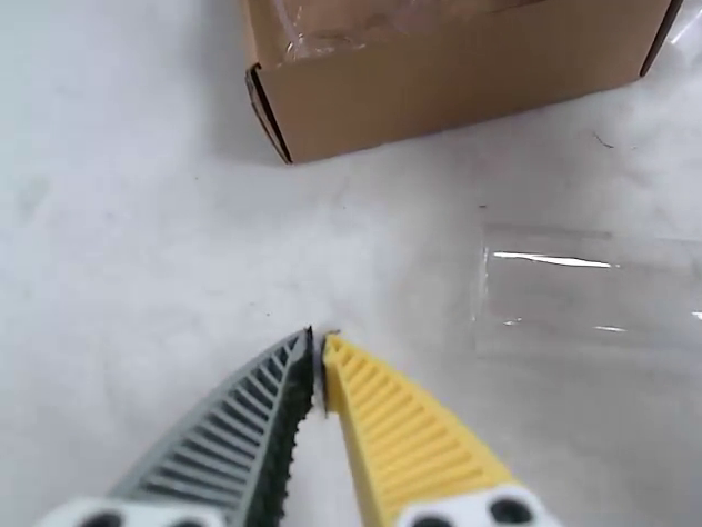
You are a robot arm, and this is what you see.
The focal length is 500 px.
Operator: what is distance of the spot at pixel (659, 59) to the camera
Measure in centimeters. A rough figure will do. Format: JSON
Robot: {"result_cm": 20}
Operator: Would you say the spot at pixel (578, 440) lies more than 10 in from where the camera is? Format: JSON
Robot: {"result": false}
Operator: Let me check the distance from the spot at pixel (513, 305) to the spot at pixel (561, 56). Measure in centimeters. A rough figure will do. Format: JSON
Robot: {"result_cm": 10}
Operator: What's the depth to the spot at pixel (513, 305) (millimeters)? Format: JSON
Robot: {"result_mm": 167}
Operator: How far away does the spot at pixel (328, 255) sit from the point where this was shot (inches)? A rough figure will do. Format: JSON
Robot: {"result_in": 7}
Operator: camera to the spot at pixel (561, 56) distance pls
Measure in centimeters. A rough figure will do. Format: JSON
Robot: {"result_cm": 19}
